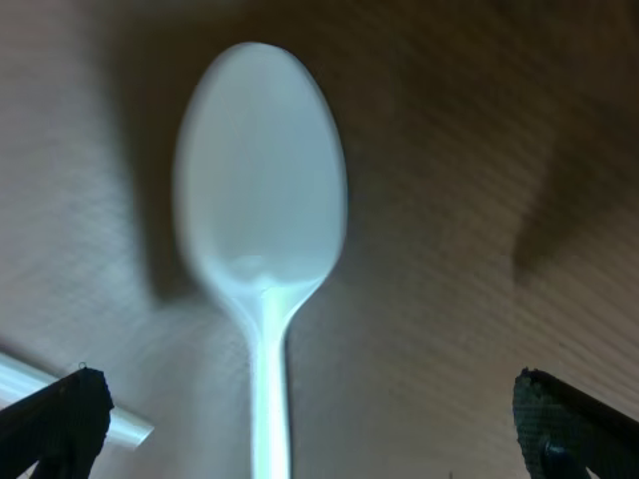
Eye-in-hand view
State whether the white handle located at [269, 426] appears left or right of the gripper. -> Left.
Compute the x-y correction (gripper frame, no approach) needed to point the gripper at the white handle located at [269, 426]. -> Left 0.011 m; down 0.037 m.
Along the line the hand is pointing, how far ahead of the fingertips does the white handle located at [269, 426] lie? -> 0.023 m.
